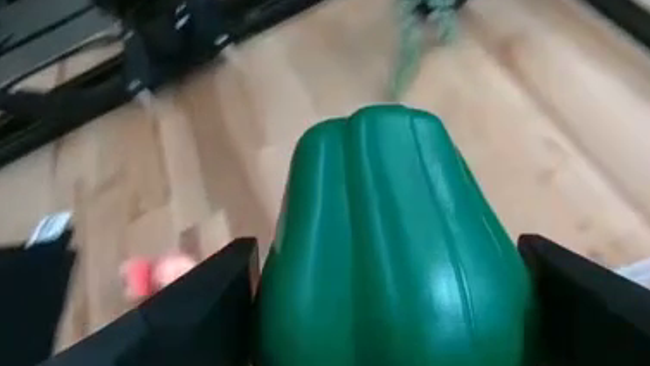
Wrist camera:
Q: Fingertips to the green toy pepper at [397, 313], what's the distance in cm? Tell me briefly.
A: Measured at the fingertips, my distance to the green toy pepper at [397, 313] is 3.0 cm.
